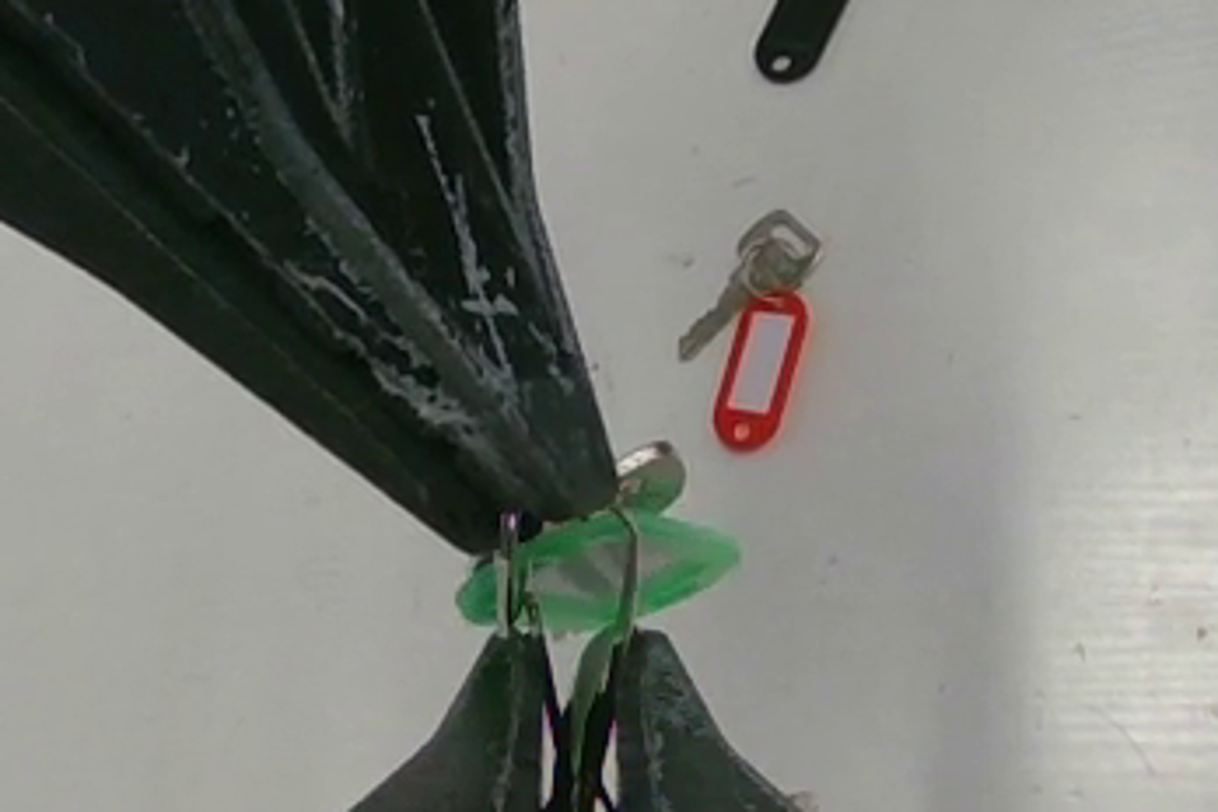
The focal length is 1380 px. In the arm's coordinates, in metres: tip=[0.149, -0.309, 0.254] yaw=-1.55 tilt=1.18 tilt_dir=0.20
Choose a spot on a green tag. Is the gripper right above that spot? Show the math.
Green tag: at (603, 568)
Spot straight below the gripper: (597, 659)
Offset right in the picture ~ 0.008 m
Offset up in the picture ~ 0.007 m
Picture right, in the arm's axes = (cos(yaw), sin(yaw)) = (cos(-1.55), sin(-1.55)) = (0.021, -1.000)
Picture up, in the arm's axes = (-sin(yaw), cos(yaw)) = (1.000, 0.021)
Move = offset right * picture right + offset up * picture up = 0.008 * (0.021, -1.000) + 0.007 * (1.000, 0.021) = (0.007, -0.008) m
New position = tip + move = (0.149, -0.309) + (0.007, -0.008) = (0.156, -0.317) m
Length of the move = sqrt(0.007**2 + (-0.008)**2) = 0.011 m
Lined up (within 0.02 m)? 0.011 < 0.02, so yes
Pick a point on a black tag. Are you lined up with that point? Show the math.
Black tag: at (803, 1)
Spot straight below the gripper: (597, 659)
Offset right in the picture ~ -0.032 m (as if seen from straight overhead; perspective puts the point's pixel right of the landing spot)
Offset up in the picture ~ 0.234 m
Picture right, in the arm's axes = (cos(yaw), sin(yaw)) = (cos(-1.55), sin(-1.55)) = (0.021, -1.000)
Picture up, in the arm's axes = (-sin(yaw), cos(yaw)) = (1.000, 0.021)
Move = offset right * picture right + offset up * picture up = -0.032 * (0.021, -1.000) + 0.234 * (1.000, 0.021) = (0.233, 0.037) m
New position = tip + move = (0.149, -0.309) + (0.233, 0.037) = (0.382, -0.272) m
Length of the move = sqrt(0.233**2 + 0.037**2) = 0.236 m
Lined up (within 0.02 m)? 0.236 >= 0.02, so no
